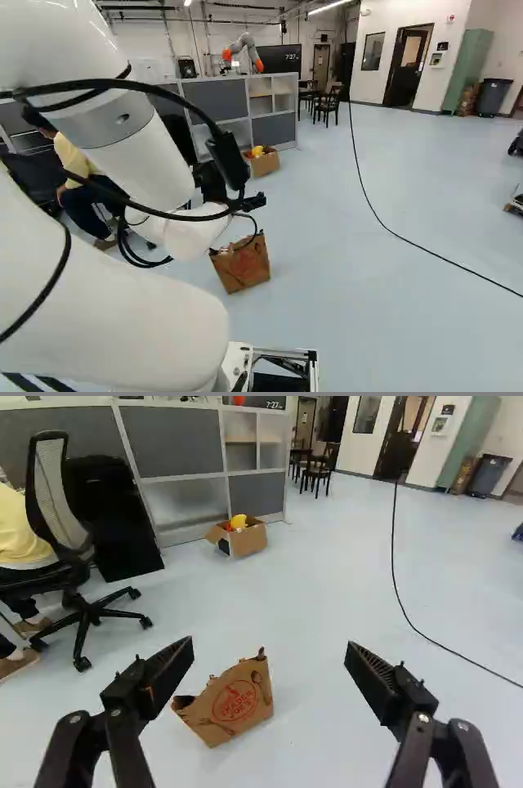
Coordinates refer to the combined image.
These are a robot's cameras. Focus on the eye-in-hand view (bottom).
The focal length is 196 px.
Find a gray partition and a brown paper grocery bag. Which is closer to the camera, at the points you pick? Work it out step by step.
Gray partition: pixel (172, 441), depth: about 160.5 cm
Brown paper grocery bag: pixel (233, 706), depth: about 77.2 cm
Depths: 77.2 < 160.5
Closer: brown paper grocery bag
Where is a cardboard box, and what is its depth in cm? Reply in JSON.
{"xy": [249, 540], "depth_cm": 196.8}
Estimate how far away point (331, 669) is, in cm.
108.6
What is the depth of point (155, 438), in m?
1.531
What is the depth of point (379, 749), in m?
0.810
